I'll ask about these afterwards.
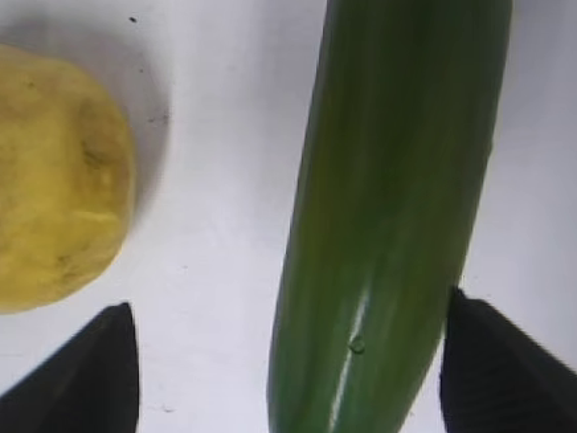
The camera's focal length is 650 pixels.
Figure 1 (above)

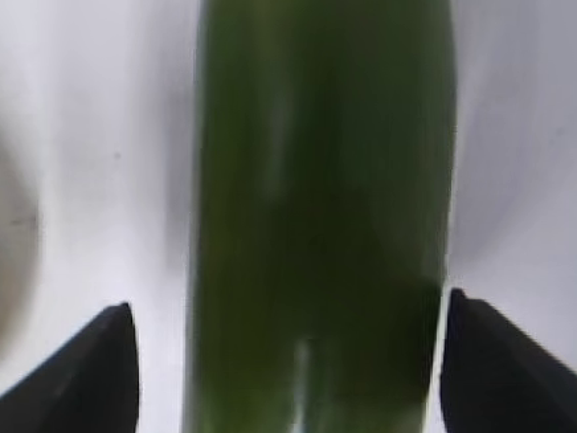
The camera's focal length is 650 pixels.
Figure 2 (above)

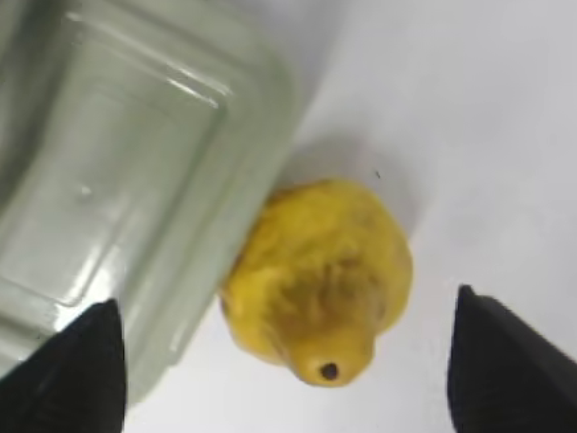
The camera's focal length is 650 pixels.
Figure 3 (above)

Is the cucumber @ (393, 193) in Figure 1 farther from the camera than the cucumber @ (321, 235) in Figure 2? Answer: yep
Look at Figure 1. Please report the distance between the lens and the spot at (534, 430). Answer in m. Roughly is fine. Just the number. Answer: 0.08
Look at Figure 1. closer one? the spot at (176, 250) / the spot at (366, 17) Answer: spot at (366, 17)
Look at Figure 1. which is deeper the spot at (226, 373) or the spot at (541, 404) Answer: spot at (226, 373)
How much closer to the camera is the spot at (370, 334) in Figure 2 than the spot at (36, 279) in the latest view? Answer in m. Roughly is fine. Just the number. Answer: 0.10
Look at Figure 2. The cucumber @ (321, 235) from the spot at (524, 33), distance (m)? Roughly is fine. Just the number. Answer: 0.06
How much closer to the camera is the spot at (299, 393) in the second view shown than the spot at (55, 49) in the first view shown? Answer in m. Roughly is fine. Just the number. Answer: 0.10
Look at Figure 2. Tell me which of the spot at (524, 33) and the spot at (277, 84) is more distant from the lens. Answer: spot at (524, 33)
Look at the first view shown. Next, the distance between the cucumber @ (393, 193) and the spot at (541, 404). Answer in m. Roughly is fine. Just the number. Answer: 0.08
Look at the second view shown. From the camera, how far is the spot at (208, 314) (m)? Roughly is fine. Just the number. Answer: 0.11
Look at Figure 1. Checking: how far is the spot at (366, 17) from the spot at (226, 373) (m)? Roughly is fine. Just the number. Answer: 0.13
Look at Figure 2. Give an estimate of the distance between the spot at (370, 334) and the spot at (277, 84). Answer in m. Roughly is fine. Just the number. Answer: 0.04
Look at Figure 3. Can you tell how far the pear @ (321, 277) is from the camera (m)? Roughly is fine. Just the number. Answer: 0.21
